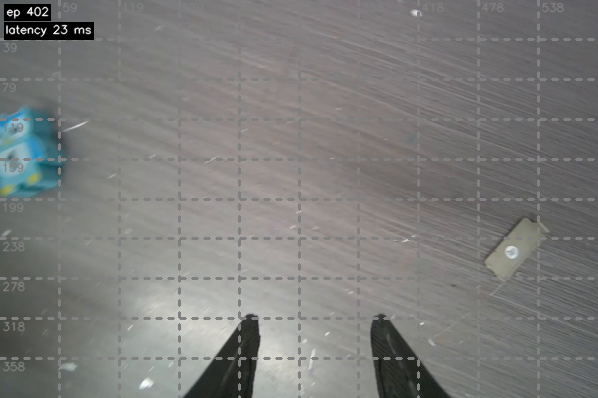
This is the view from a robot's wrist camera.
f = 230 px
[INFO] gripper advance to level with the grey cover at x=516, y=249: 11 centimetres
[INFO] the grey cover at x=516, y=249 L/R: right
